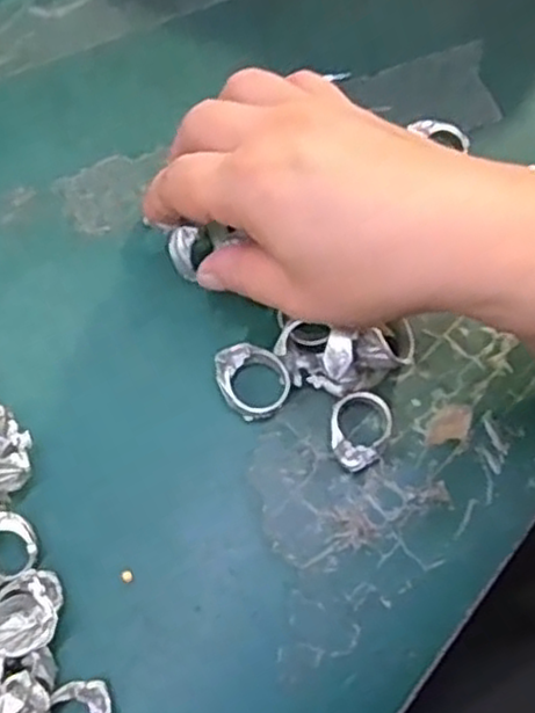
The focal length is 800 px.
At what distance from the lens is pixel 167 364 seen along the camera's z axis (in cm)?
32.9

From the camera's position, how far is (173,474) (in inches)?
12.31

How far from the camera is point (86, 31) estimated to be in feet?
1.265

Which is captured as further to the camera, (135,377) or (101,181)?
(101,181)

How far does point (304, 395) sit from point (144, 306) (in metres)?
0.079

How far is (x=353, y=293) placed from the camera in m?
0.259

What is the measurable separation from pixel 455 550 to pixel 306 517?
0.059 meters

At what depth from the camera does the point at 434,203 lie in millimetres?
250

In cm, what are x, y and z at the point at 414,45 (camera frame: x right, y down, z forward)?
(6.9, -14.6, 39.0)

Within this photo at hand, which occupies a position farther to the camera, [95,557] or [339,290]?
[95,557]

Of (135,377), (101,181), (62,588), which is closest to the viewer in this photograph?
(62,588)

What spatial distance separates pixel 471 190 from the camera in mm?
253

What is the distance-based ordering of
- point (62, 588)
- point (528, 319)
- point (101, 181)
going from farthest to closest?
point (101, 181) → point (62, 588) → point (528, 319)

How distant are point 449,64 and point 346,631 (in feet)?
0.864

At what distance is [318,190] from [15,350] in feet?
0.495

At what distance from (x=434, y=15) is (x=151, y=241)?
0.178 m

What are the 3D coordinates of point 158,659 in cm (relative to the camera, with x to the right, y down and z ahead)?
(-4.1, 11.4, 28.9)

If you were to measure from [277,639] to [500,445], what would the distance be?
0.388 ft

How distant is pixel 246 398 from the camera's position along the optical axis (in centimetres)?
32.3

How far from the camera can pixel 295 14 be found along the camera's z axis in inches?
15.40

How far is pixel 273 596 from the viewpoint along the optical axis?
11.75 inches

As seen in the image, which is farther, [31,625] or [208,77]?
[208,77]

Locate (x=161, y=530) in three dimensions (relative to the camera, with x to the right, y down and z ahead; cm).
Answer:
(-4.1, 6.8, 30.5)
